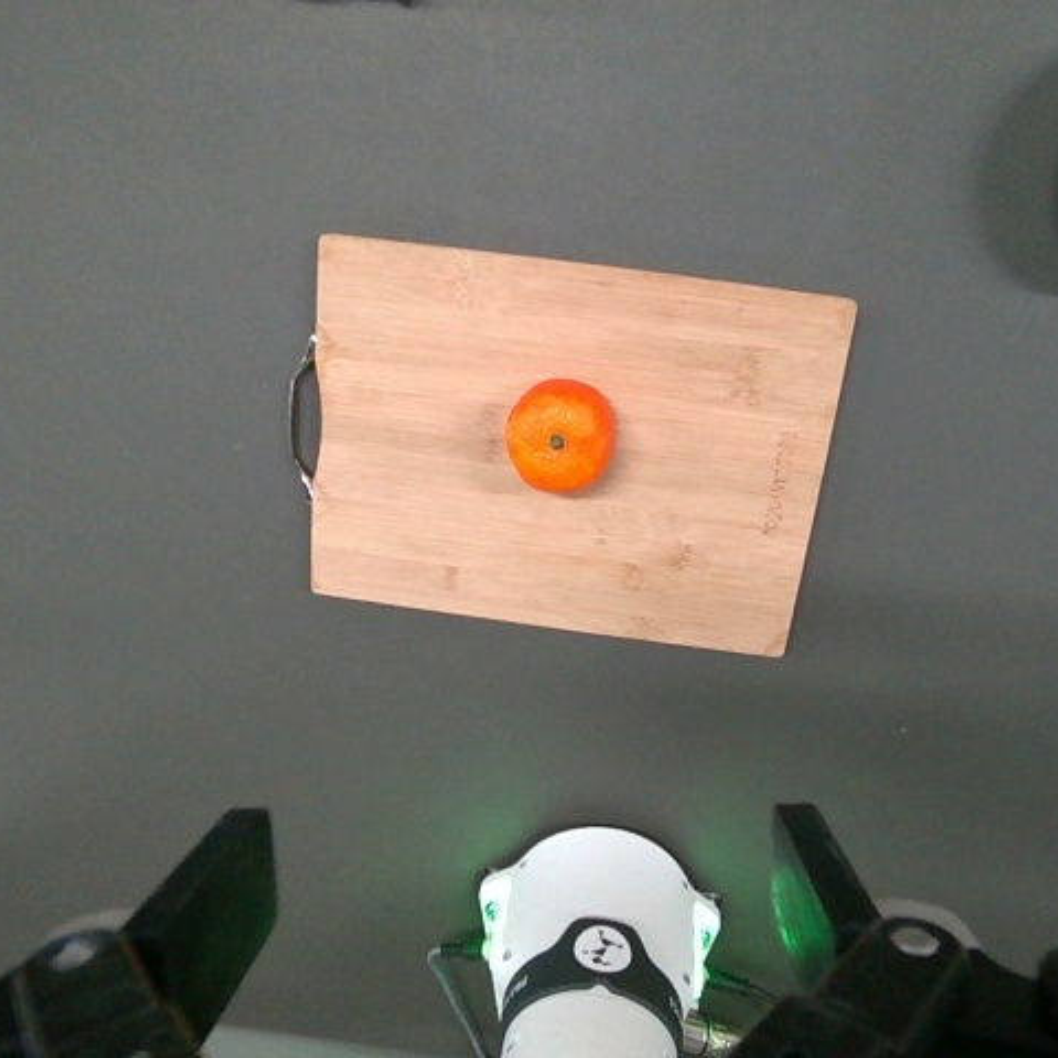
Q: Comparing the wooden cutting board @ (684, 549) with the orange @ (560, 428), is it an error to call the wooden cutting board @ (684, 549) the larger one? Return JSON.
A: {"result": "no"}
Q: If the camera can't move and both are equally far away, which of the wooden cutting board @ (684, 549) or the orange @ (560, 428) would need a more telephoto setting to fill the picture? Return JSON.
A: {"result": "the orange"}
